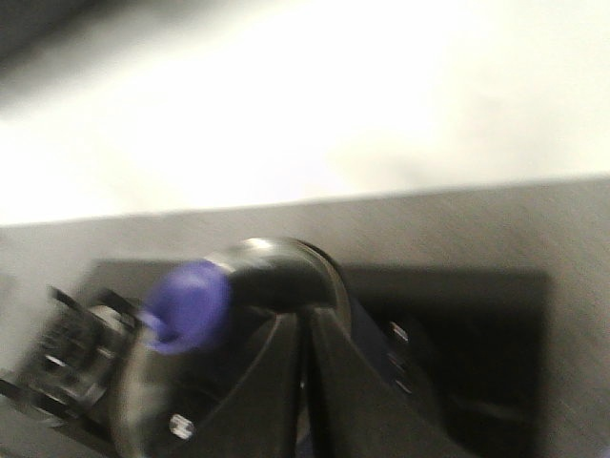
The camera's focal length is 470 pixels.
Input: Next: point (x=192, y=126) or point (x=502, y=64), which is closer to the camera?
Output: point (x=502, y=64)
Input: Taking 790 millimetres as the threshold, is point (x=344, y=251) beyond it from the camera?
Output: nope
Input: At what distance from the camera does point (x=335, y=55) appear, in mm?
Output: 442
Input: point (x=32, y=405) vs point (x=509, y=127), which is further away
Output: point (x=32, y=405)
